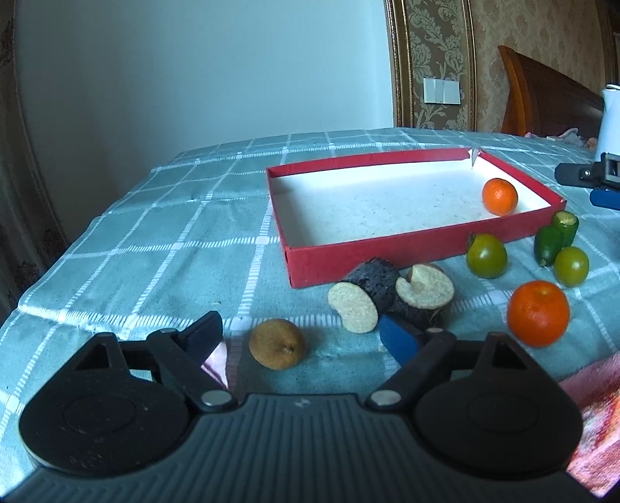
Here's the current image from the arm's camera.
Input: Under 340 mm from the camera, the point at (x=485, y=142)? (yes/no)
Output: no
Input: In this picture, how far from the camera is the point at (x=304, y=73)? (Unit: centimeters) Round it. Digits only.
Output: 76
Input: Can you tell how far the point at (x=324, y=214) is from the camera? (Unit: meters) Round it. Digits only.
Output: 0.28
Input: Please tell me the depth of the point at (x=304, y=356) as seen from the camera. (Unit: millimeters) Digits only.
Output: 152
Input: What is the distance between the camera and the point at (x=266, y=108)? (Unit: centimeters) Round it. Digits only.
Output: 79
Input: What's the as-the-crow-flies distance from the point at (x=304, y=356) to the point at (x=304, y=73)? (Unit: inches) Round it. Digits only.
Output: 33
